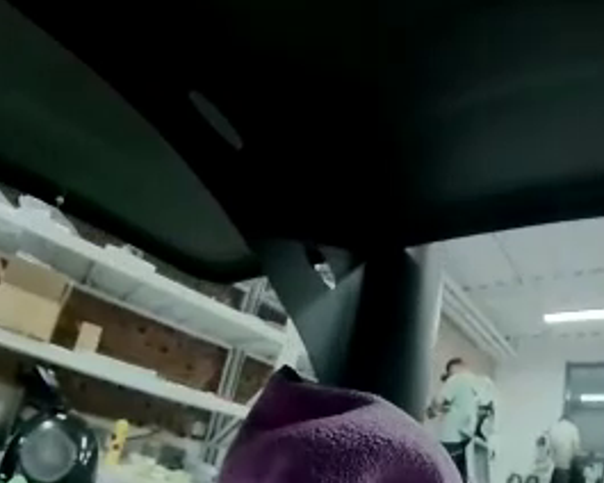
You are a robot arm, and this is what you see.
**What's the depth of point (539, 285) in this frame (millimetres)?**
The camera is 3794 millimetres from point (539, 285).

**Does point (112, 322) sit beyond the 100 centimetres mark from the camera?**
yes

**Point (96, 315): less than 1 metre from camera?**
no

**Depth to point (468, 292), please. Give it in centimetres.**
About 441.0 centimetres from the camera.

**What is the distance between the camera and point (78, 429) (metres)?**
Roughly 0.872 metres from the viewpoint.

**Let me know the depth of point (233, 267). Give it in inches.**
The depth is 9.3 inches.

